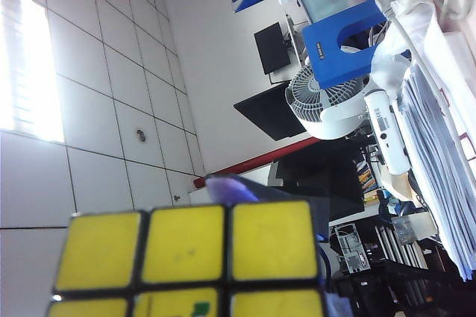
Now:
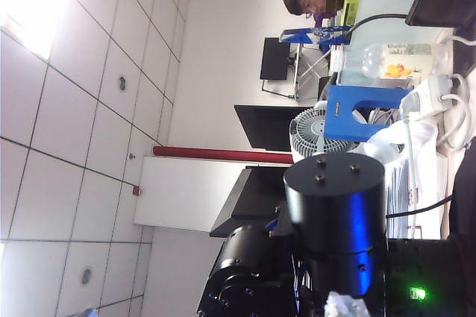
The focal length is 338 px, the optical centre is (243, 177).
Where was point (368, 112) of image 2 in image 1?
[366, 41]
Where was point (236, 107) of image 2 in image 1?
[236, 106]
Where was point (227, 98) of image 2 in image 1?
hidden
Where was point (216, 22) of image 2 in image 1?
[204, 42]
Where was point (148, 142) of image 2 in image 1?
[188, 179]
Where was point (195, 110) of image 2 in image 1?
[218, 131]
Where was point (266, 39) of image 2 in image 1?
[255, 34]
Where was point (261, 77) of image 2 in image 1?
[266, 72]
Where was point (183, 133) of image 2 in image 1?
[215, 157]
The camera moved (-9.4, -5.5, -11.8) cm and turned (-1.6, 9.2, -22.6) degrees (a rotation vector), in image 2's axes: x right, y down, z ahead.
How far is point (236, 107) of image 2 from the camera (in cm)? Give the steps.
In image 1: (236, 106)
Lens distortion: small
With the camera's turn undone = (236, 106) rotated by (1.6, -9.2, 22.6) degrees = (213, 88)
Parallax in x = 213 - 236 = -23 px
Pixels from centre = 213 - 243 = -30 px
Depth = (focal length * move right - pixels from centre * move ahead) / parallax = (338 * (-9.4) - (-30) * (-11.8)) / (-23) = (-3177.2 - 354) / (-23) = -3531.2 / (-23) = 153.5 cm
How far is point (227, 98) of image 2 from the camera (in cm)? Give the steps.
In image 1: hidden, so can't triangulate
Estimated depth ≈ 395.6 cm
